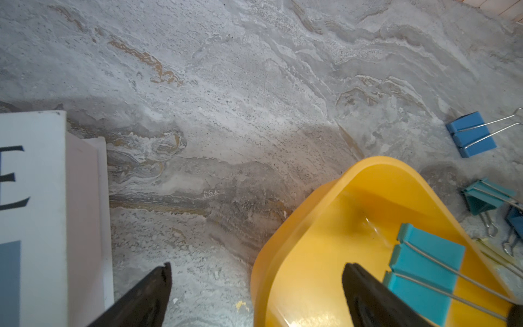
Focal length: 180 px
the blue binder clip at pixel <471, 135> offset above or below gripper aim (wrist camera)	0.5 inches up
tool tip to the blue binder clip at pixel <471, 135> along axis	6.6 inches
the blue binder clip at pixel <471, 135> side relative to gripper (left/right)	right
